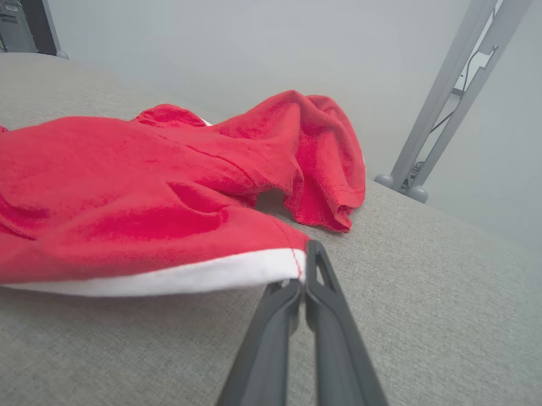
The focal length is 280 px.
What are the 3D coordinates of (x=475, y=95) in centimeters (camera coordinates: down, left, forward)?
(-18.0, -33.8, 43.7)

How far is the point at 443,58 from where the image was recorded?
0.436 metres

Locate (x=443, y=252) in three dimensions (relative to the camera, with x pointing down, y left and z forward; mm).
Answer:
(42, -147, 221)

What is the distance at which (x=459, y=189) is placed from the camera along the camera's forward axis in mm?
517

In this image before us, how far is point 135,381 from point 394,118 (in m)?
0.545

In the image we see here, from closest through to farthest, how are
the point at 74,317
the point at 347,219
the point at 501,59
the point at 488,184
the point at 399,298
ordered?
the point at 74,317 → the point at 399,298 → the point at 347,219 → the point at 501,59 → the point at 488,184

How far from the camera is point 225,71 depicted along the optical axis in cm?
63.4

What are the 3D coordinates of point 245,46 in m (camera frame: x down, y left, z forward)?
(-0.313, 0.049, 0.585)

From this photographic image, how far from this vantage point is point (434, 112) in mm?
482

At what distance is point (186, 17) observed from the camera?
617 mm

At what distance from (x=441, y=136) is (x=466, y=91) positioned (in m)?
0.081

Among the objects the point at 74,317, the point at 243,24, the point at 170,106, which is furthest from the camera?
the point at 243,24

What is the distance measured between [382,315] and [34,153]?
0.216 metres

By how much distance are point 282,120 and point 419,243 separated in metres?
0.153

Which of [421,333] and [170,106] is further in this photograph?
[170,106]

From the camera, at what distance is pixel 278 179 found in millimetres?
181

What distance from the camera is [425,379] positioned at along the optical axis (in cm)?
13.1

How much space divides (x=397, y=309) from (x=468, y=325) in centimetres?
5.1

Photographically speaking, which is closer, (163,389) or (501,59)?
(163,389)

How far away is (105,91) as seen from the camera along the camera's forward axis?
0.374 meters

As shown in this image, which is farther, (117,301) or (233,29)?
(233,29)

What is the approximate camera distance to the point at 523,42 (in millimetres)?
376

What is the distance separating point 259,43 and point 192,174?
0.505 metres
